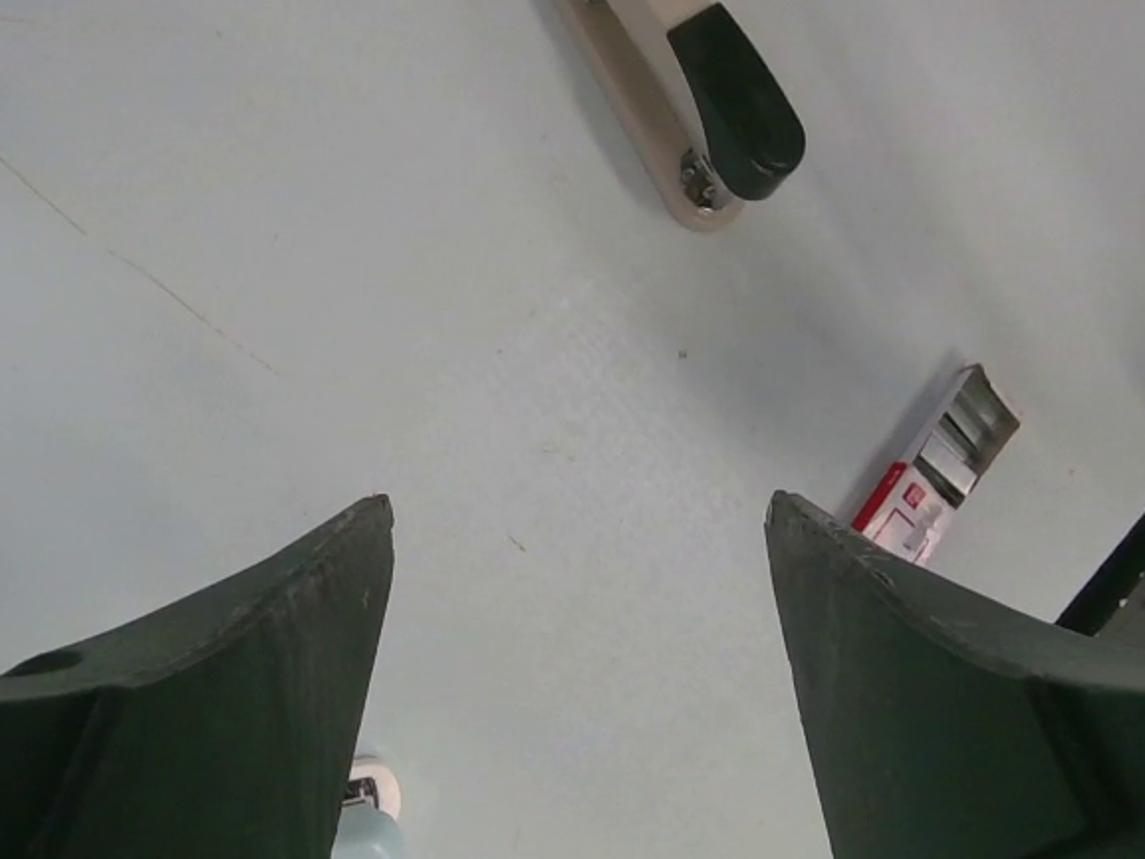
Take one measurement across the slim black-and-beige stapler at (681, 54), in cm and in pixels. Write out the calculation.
Real size ≈ 5.7 cm
Opposite edges: (607, 95), (736, 24)
Size in the image = √((736 - 607)² + (95 - 24)²) = 147 px
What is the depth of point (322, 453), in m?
0.28
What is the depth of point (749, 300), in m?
0.34
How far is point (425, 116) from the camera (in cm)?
28.8
